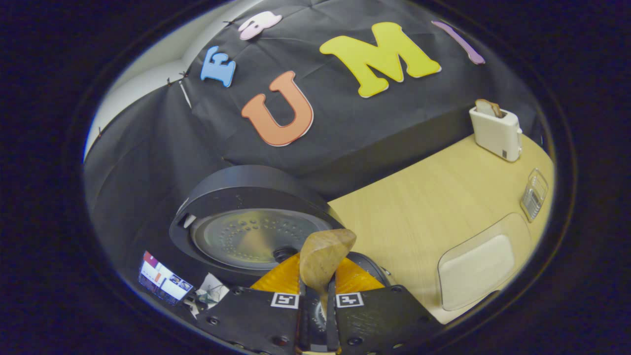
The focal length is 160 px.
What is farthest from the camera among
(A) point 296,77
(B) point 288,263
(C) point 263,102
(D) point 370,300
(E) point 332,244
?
(C) point 263,102

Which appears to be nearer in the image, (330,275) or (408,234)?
(330,275)

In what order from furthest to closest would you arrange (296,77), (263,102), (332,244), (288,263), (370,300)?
(263,102), (296,77), (288,263), (332,244), (370,300)

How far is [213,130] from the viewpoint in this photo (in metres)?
0.639

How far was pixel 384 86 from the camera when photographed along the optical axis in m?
0.401

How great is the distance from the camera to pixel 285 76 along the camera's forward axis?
466 mm

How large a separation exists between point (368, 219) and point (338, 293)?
18.84 inches

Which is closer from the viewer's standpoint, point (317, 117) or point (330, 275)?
point (330, 275)

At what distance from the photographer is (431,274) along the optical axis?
0.799 ft

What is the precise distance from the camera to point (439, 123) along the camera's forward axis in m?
0.412

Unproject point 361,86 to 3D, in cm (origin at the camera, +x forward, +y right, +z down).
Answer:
(42.8, 16.7, -41.8)

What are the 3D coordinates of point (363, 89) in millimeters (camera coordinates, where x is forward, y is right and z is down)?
(436, 174, -403)

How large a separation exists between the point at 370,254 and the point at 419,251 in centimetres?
13.8

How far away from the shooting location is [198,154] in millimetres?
613

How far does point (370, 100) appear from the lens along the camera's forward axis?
17.88 inches

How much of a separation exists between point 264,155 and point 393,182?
580 mm

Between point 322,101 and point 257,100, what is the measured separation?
11.07 inches

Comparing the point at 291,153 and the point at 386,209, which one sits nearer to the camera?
the point at 386,209

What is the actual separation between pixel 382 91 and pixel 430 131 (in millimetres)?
241

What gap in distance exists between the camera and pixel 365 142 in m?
0.563

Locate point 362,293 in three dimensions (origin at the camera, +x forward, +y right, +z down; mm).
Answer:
(68, 26, 61)

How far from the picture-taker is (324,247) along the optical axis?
8.5 cm

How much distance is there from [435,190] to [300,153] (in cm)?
54.4
